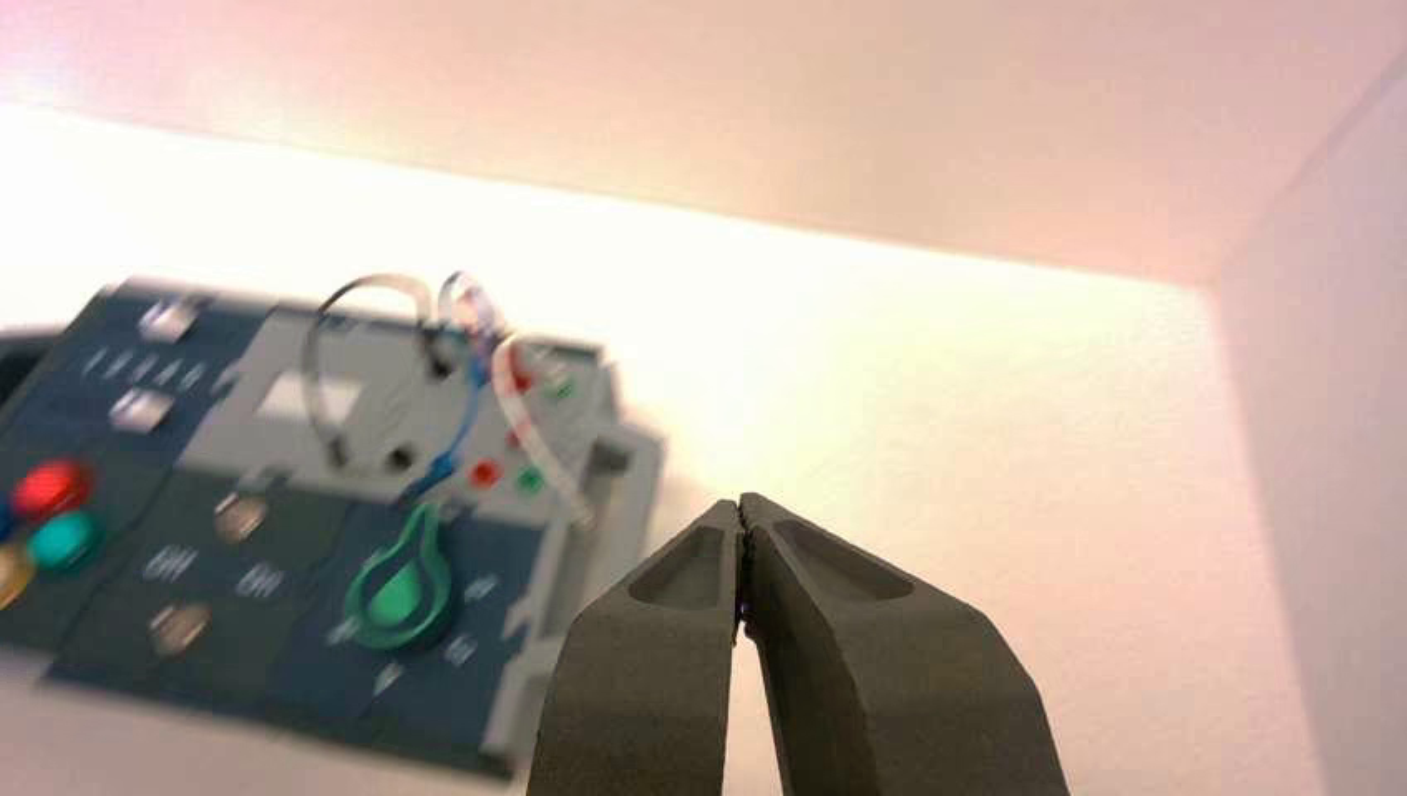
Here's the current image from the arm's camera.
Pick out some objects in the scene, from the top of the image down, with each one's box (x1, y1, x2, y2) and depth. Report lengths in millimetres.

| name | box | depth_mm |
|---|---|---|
| black cable | [300, 274, 453, 469] | 371 |
| gray electronic task board | [0, 282, 662, 776] | 340 |
| blue cable | [398, 290, 496, 502] | 358 |
| green key | [343, 504, 451, 650] | 304 |

